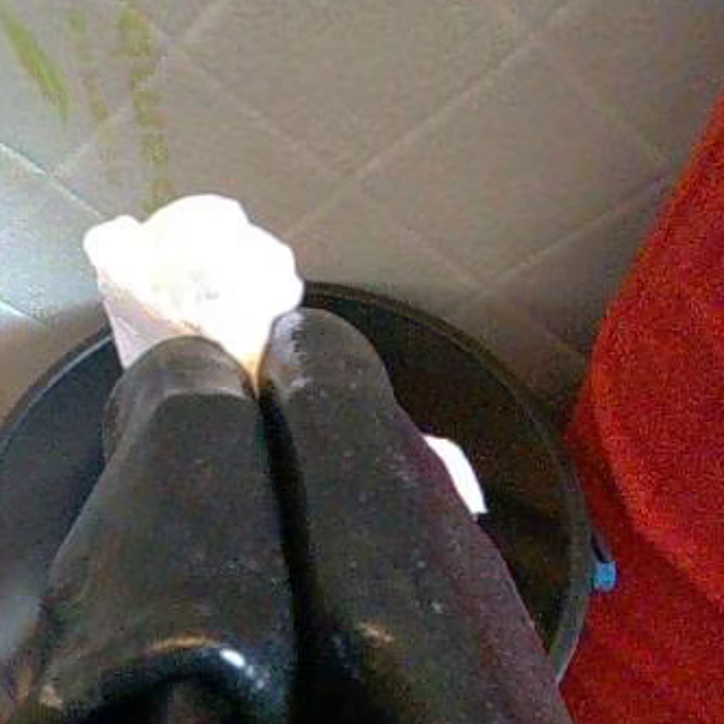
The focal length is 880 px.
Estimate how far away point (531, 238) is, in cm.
44.2
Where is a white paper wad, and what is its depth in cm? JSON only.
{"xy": [190, 277], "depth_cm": 10.4}
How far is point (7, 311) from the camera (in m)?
0.538
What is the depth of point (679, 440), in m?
0.339
